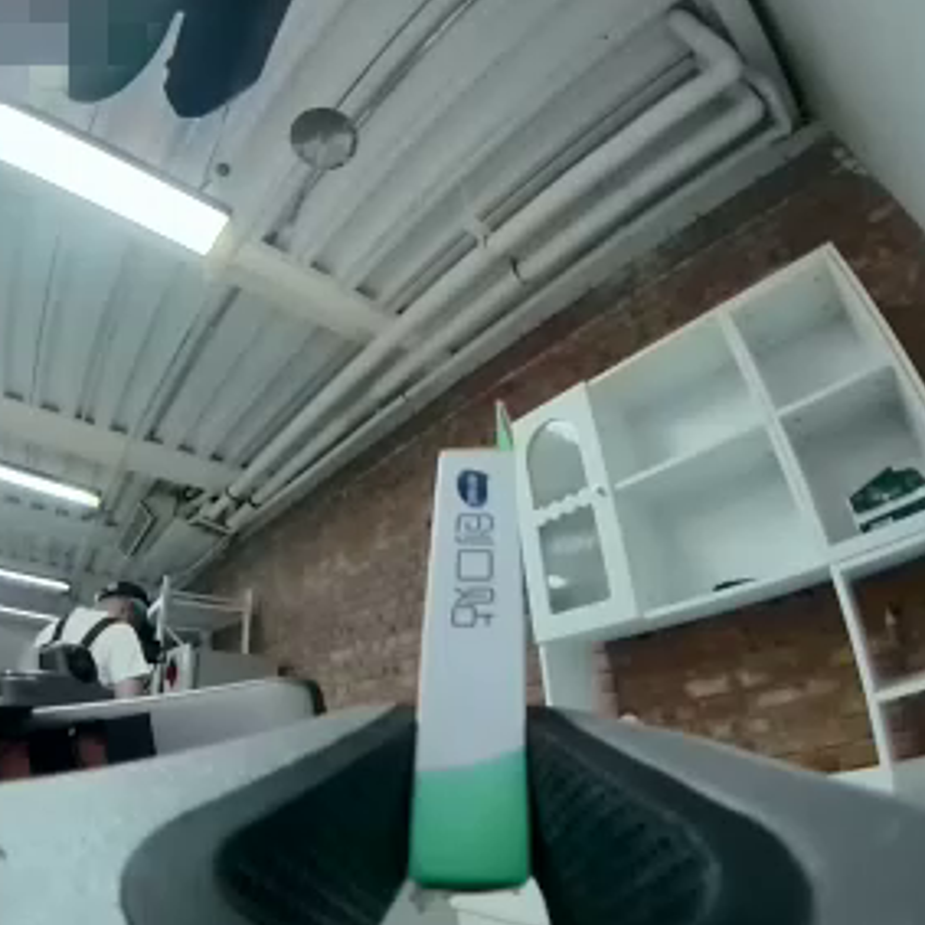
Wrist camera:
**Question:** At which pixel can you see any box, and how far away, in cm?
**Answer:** [469, 671], 10.7 cm

